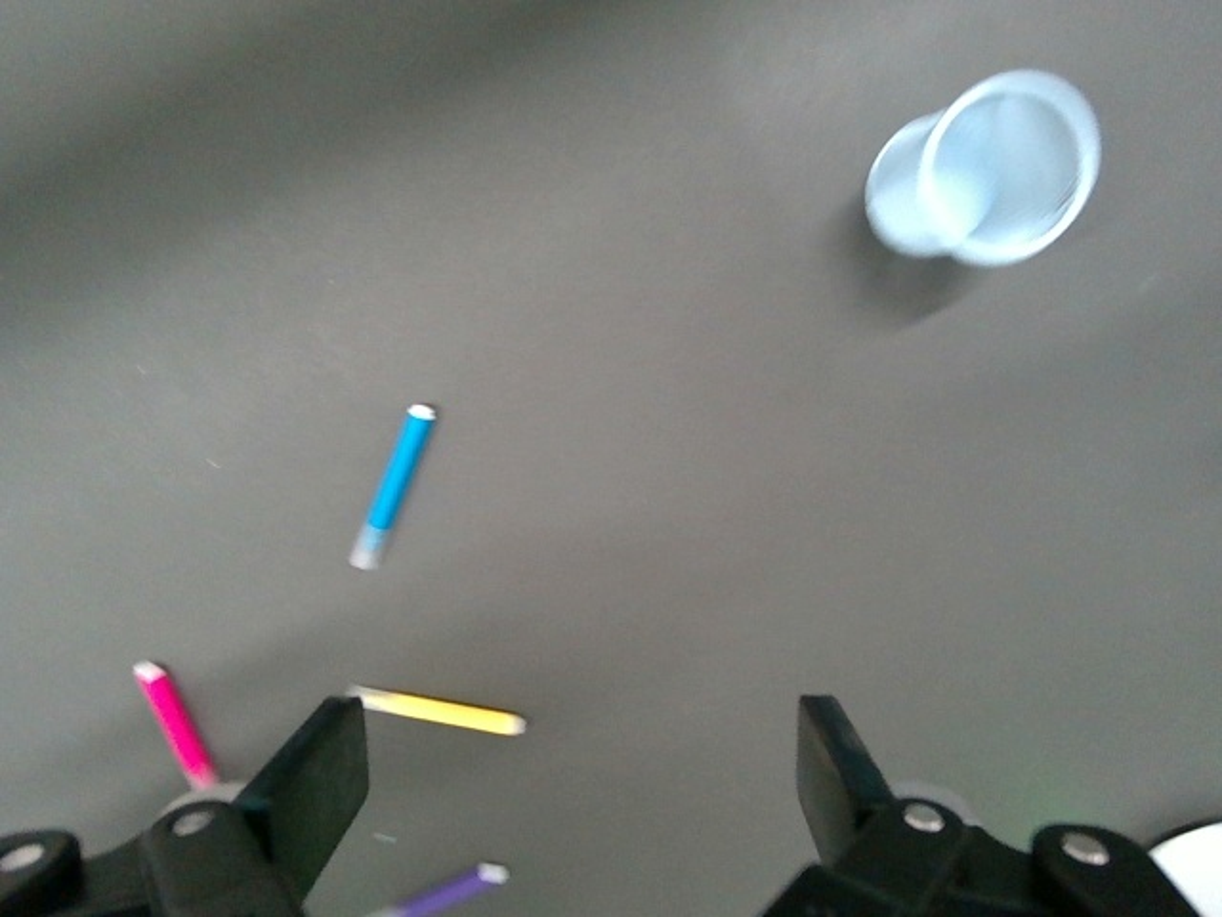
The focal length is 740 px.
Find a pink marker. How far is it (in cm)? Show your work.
Position in the image: (159, 688)
Endpoints: (145, 662), (208, 787)
Span in the image = √((208 - 145)² + (787 - 662)²) = 140 px
Actual span ≈ 11.9 cm
Distance from the camera = focal length · actual span / span in the image = 740 · 11.9 / 140 = 62.9 cm
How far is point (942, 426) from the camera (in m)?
0.518
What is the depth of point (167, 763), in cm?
61.4
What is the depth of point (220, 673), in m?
0.589
